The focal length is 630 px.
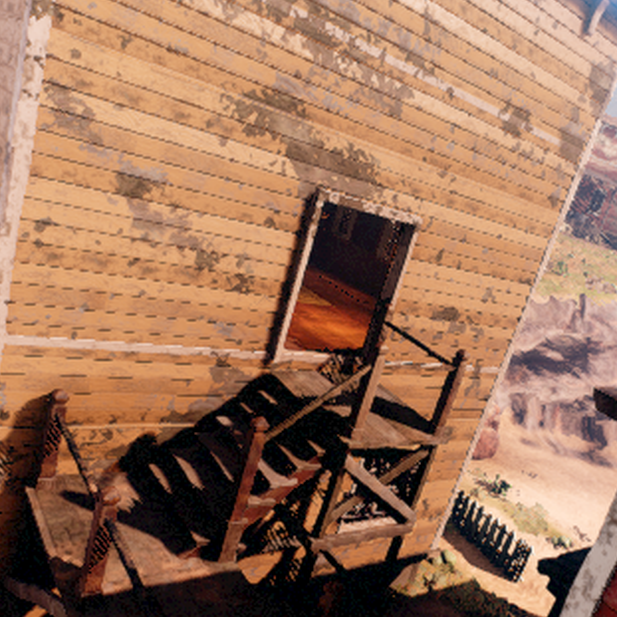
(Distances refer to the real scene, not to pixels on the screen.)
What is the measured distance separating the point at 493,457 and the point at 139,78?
55.3ft

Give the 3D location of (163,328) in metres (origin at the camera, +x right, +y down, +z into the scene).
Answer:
(-1.60, 0.27, 7.86)

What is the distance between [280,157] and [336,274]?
8.00 m

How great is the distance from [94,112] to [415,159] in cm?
398

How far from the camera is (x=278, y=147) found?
7735 millimetres

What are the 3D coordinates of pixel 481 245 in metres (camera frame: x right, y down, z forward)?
(2.78, -0.99, 9.85)

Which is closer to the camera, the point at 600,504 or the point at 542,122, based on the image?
the point at 542,122

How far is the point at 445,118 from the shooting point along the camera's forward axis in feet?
28.5

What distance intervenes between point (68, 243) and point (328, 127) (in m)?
3.18

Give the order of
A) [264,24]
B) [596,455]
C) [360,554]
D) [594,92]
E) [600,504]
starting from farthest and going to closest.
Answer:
[596,455] → [600,504] → [360,554] → [594,92] → [264,24]

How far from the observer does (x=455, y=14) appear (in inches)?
323

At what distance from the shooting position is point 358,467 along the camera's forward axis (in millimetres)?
7313

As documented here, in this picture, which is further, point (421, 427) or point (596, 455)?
point (596, 455)

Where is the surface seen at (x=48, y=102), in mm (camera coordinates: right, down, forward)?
(-2278, -1844, 6555)

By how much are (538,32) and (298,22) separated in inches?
149

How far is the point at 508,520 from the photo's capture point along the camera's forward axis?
16049 millimetres

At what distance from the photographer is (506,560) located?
46.7 feet

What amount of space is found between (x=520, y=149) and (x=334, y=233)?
7.08m

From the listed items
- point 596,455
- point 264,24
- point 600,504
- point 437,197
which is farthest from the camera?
point 596,455

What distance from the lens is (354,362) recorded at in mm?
9439

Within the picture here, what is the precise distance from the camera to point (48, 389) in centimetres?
748

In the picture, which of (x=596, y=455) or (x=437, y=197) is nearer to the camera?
(x=437, y=197)

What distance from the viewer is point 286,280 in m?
8.41
